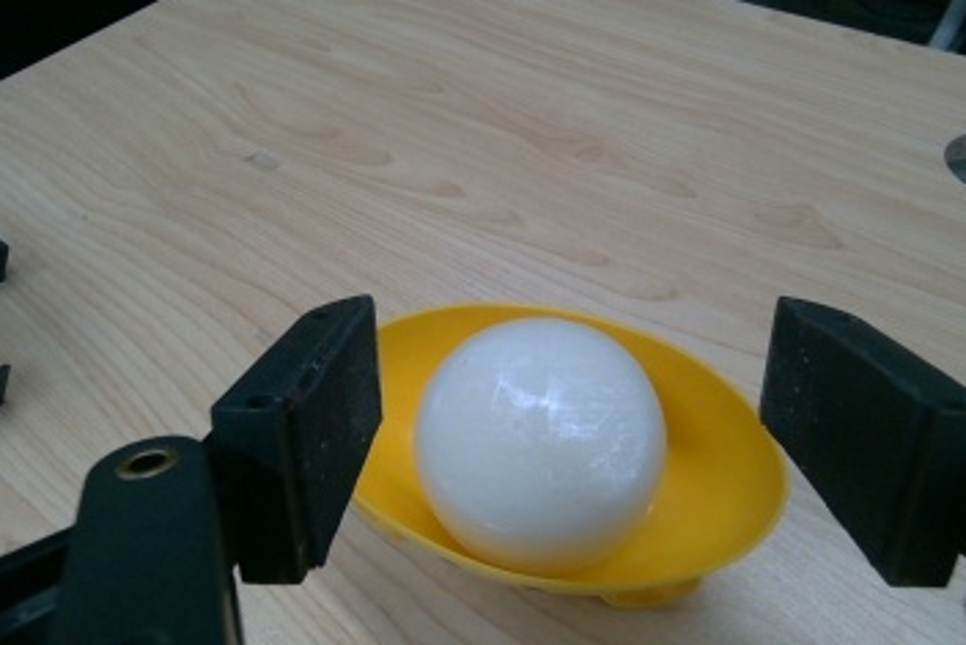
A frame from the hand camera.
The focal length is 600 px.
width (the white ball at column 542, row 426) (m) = 0.063
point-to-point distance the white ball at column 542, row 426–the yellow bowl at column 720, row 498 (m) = 0.053
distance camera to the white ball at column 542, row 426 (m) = 0.146
